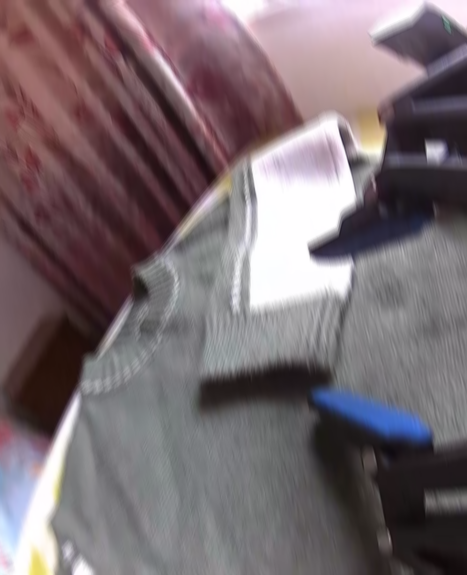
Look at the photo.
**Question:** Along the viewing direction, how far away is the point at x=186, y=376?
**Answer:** Roughly 17.7 cm.

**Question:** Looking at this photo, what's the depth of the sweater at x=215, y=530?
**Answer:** Roughly 9.3 cm.

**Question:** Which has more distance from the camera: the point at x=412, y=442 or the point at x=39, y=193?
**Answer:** The point at x=39, y=193.

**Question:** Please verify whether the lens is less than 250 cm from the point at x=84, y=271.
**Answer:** Yes.

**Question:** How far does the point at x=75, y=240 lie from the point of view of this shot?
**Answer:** Roughly 99.4 cm.

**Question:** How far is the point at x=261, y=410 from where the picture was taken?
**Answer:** Roughly 13.6 cm.

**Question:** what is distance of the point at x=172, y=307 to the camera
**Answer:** Roughly 24.5 cm.

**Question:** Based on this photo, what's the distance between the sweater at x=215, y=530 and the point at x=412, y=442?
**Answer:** Roughly 9.5 cm.

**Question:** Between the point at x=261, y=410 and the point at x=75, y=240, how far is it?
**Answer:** Roughly 109.7 cm.

